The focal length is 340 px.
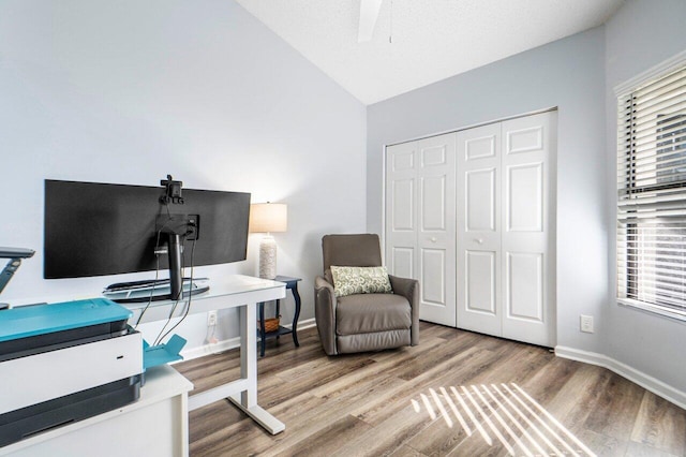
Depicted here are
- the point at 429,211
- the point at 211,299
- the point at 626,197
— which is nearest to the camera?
the point at 211,299

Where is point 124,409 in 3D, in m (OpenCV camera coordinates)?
(-0.69, 0.57, 1.07)

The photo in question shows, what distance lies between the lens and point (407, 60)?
329 cm

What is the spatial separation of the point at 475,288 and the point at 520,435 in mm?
1708

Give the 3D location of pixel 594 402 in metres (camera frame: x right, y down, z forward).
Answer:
(1.48, 1.03, 2.00)

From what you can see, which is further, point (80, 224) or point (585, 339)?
point (585, 339)

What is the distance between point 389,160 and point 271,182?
1.52 meters

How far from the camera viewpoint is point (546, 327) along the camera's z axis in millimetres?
2881

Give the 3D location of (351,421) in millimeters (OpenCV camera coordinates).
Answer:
(43, 1035, 1821)

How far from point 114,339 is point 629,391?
111 inches

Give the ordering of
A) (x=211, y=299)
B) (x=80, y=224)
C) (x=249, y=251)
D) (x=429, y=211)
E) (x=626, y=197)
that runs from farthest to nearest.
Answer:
1. (x=429, y=211)
2. (x=249, y=251)
3. (x=626, y=197)
4. (x=211, y=299)
5. (x=80, y=224)

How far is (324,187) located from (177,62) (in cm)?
172

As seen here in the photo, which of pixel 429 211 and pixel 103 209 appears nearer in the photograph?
pixel 103 209

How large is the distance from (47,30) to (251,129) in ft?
4.62

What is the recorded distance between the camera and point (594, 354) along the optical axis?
256 centimetres

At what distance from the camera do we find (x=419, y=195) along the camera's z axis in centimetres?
372

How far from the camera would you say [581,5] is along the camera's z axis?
7.86 feet

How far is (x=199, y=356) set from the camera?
2.71 meters

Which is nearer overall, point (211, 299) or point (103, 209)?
point (103, 209)

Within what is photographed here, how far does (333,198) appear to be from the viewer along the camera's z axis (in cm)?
377

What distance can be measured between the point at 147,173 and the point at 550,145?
319 cm

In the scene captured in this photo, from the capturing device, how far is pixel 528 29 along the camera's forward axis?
2.70 m

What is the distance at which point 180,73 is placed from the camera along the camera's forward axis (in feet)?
8.49
